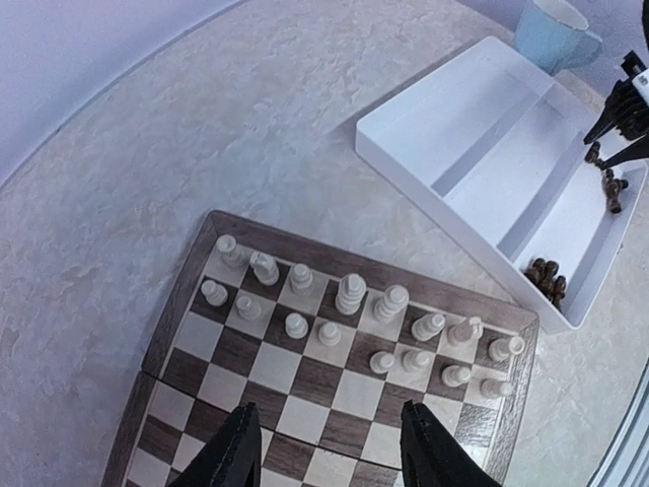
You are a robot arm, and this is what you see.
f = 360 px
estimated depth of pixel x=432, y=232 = 30.9 cm
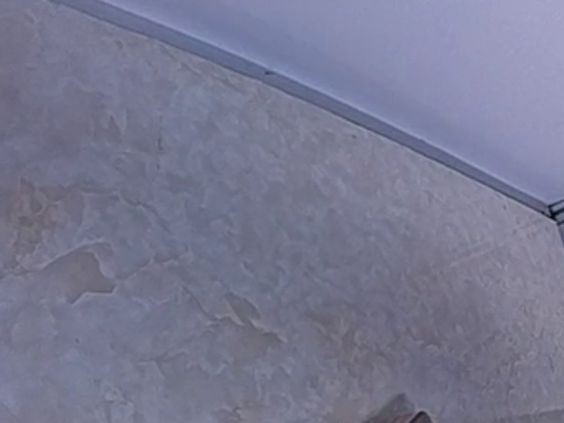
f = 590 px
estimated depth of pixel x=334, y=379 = 40.0 cm
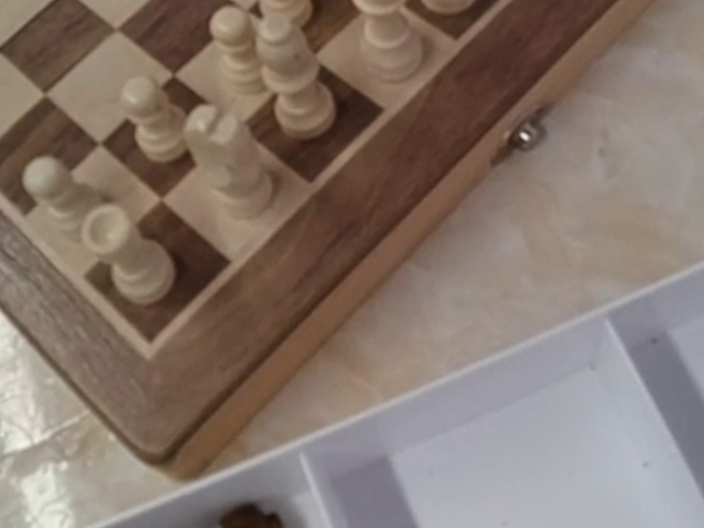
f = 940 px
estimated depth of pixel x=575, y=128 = 28.0 cm
